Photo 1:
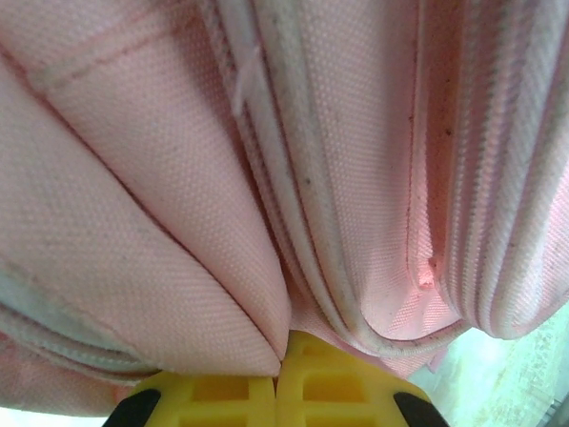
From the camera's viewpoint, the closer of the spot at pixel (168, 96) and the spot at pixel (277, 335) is the spot at pixel (168, 96).
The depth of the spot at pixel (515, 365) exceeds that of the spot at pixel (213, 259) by 42.5 centimetres.
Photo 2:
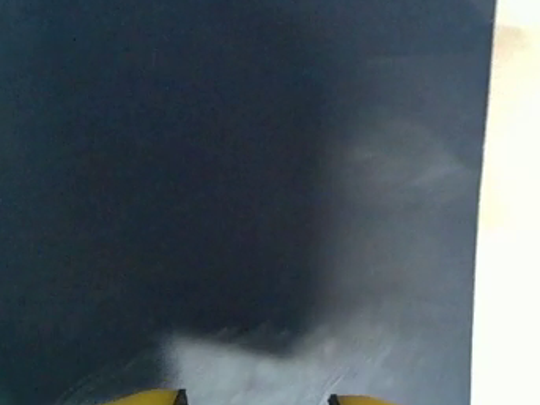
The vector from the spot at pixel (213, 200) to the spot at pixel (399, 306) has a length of 4.2 centimetres.
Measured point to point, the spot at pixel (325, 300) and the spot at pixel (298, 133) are 3.2 centimetres apart.
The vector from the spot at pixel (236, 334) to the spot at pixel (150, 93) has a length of 4.6 centimetres.
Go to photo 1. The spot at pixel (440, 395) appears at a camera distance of 36.1 centimetres.
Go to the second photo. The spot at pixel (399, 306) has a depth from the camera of 11.8 centimetres.
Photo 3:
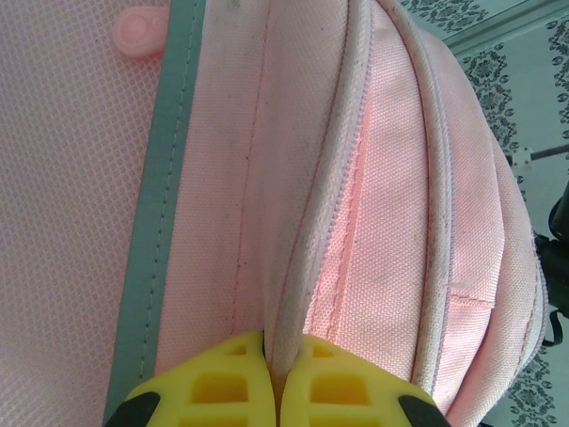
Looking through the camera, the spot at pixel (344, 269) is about 10.3 centimetres away.
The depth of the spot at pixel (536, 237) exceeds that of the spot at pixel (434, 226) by 23.9 centimetres.
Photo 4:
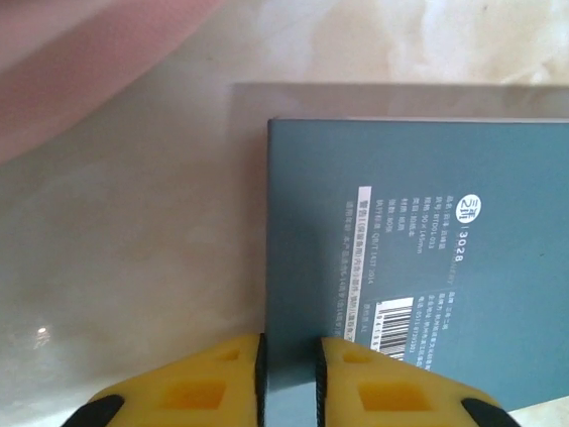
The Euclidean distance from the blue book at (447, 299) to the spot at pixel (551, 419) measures 11.2 centimetres.
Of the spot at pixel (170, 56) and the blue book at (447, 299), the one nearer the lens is the spot at pixel (170, 56).
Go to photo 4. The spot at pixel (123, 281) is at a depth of 8.4 centimetres.
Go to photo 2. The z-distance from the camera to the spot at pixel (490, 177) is 11.3 centimetres.
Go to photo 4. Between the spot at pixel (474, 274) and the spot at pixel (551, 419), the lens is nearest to the spot at pixel (474, 274).
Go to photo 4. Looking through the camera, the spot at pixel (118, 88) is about 7.2 centimetres away.
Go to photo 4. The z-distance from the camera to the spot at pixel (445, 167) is 8.7 centimetres.
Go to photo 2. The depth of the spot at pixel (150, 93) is 9.4 centimetres.
